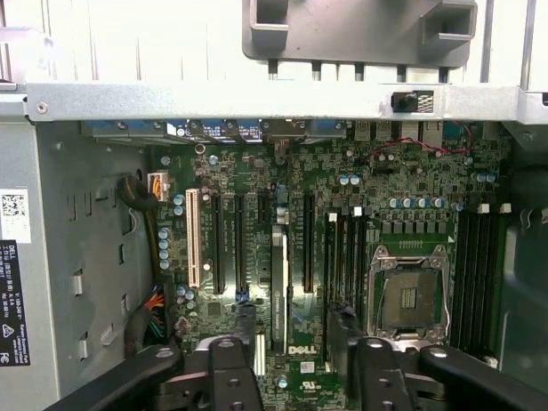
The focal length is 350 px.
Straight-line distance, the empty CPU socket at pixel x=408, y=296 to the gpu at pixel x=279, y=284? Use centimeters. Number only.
14.5

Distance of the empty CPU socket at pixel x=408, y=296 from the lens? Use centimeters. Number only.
32.7

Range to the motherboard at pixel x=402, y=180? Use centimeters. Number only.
31.5

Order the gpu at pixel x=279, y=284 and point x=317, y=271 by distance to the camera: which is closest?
gpu at pixel x=279, y=284

